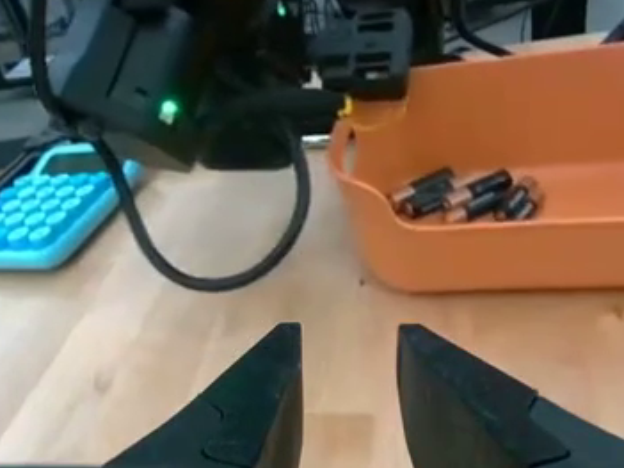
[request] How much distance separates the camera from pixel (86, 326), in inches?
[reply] 13.7 in
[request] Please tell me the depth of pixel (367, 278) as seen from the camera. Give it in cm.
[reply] 33.2 cm
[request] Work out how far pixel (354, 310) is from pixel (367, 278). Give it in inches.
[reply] 1.1 in
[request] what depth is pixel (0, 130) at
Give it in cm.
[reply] 352.2 cm
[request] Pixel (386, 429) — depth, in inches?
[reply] 9.7 in
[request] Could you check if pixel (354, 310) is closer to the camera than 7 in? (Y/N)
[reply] N
